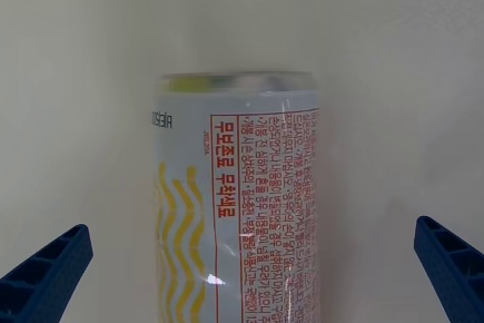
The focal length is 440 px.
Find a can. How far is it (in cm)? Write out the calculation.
Location: (239, 274)
Edges: (157, 268), (316, 267)
Size in pixels = sqrt((316 - 157)**2 + (268 - 267)**2) = 159 px
True size ~ 4.7 cm
Distance = focal length * true size / size in pixels = 440 * 4.7 / 159 = 13.0 cm
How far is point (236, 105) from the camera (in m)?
0.113
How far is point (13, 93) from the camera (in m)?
0.178
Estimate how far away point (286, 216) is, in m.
0.120
